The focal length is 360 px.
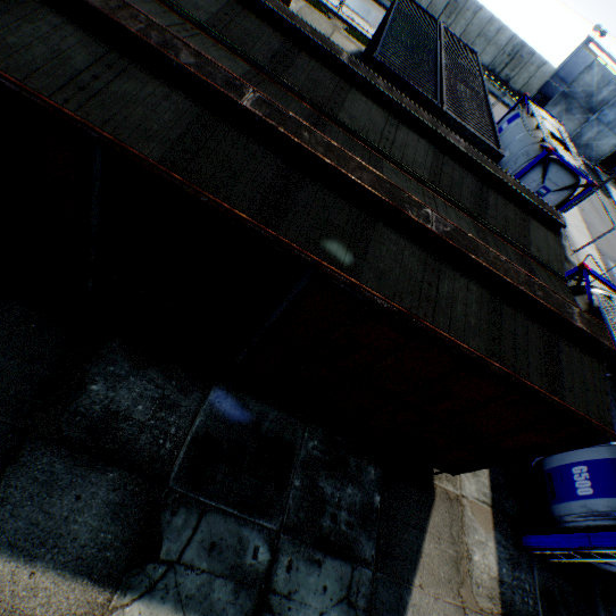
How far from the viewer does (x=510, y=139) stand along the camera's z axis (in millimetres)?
19717

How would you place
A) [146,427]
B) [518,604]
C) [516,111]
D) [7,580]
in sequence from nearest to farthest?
[7,580] → [146,427] → [518,604] → [516,111]

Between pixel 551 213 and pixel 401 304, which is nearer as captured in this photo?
pixel 401 304

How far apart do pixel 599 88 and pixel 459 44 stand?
74.6ft

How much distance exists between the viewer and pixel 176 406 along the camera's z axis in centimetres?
599

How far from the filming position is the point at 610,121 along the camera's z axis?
35029mm

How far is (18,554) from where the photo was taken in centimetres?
417

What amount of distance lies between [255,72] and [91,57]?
103 inches

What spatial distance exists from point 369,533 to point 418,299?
4564 millimetres

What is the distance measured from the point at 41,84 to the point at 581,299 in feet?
40.2

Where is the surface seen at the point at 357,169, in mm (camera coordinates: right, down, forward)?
(655, -1866, 5035)

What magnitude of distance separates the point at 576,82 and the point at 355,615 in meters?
43.5

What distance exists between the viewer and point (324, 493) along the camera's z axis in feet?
21.2

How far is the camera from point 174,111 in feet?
13.6

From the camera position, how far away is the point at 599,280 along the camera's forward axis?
10.5m

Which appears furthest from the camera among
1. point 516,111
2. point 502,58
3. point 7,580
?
point 502,58

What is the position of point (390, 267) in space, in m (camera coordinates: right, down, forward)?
(1.04, -0.51, 4.71)

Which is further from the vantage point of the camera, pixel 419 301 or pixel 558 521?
pixel 558 521

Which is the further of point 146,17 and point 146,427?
point 146,427

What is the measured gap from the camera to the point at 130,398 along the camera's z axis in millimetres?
5698

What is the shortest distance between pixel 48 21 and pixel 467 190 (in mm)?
6940

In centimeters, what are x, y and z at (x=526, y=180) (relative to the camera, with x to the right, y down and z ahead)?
(1010, -590, 1756)

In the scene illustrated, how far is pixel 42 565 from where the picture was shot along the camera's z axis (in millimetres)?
4217
